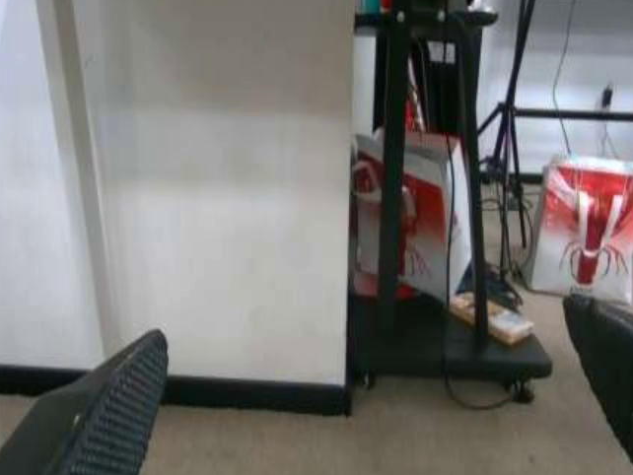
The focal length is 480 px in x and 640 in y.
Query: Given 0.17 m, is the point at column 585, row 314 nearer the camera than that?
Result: Yes
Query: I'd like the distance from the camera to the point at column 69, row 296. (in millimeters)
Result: About 930 mm
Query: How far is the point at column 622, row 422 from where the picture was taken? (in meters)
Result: About 0.099 m
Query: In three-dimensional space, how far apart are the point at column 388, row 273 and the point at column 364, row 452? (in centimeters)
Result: About 28.7 cm
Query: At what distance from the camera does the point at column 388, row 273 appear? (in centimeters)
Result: About 99.8 cm
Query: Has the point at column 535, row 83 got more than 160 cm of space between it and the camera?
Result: Yes
